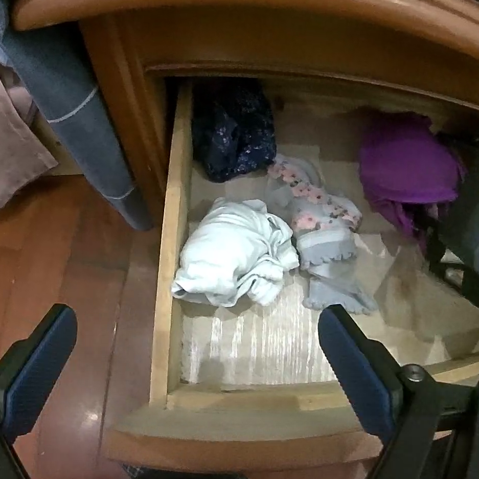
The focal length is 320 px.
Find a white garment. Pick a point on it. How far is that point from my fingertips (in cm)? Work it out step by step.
Where the fingertips would meet: pixel (197, 301), depth ≈ 13.1 cm
White garment: pixel (235, 256), depth ≈ 19.5 cm
Forward = object depth - fingertip depth = 19.5 - 13.1 = 6.4 cm
Right of the fingertips ≈ 2.4 cm
Down from the fingertips ≈ -1.2 cm
Total distance = √(forward² + right² + down²) = √(6.4² + 2.4² + (-1.2)²) = 6.9 cm
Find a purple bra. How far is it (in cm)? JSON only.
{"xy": [404, 168], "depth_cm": 22.2}
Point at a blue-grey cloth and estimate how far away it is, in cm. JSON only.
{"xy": [77, 87], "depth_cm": 16.9}
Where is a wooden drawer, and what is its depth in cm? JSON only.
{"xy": [170, 230], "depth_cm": 20.4}
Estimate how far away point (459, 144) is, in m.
0.30
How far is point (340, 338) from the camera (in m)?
0.09
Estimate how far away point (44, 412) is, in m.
0.43
